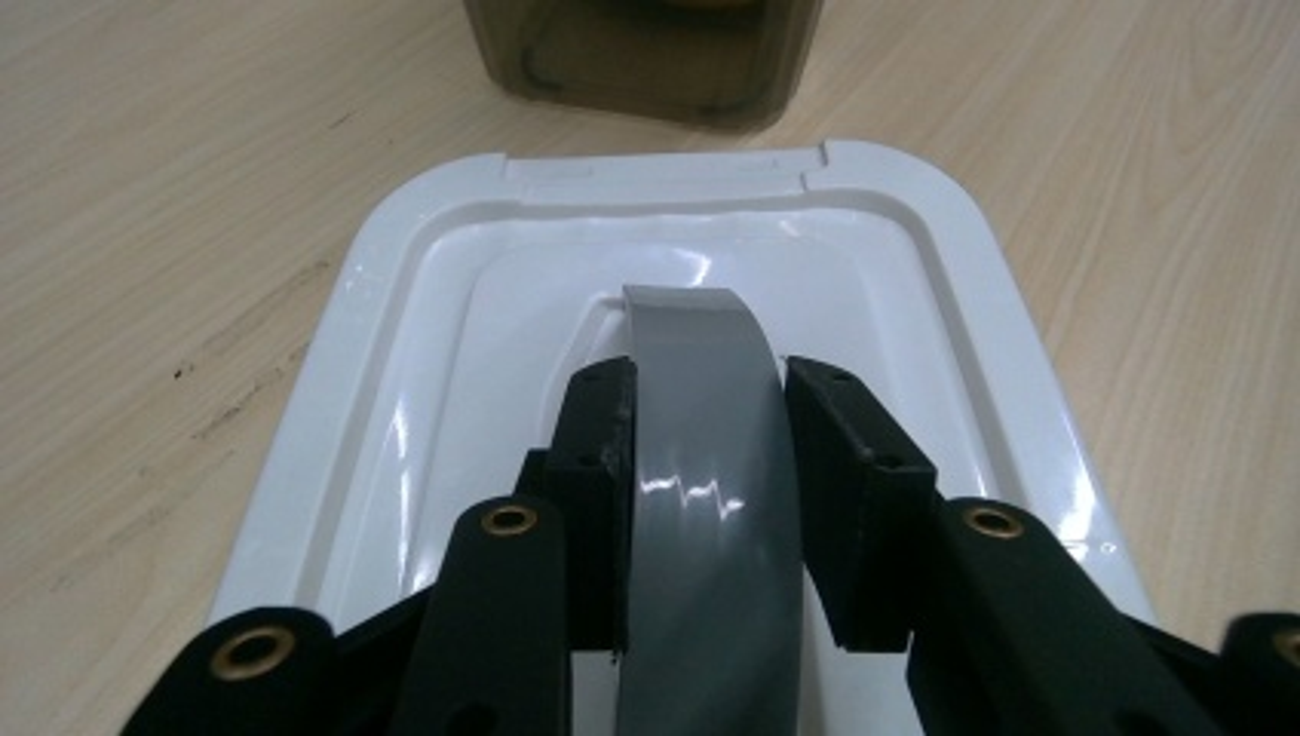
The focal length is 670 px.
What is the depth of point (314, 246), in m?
0.225
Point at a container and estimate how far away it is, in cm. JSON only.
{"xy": [691, 62], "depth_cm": 23.5}
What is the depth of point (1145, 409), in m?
0.189
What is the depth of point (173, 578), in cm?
16.4
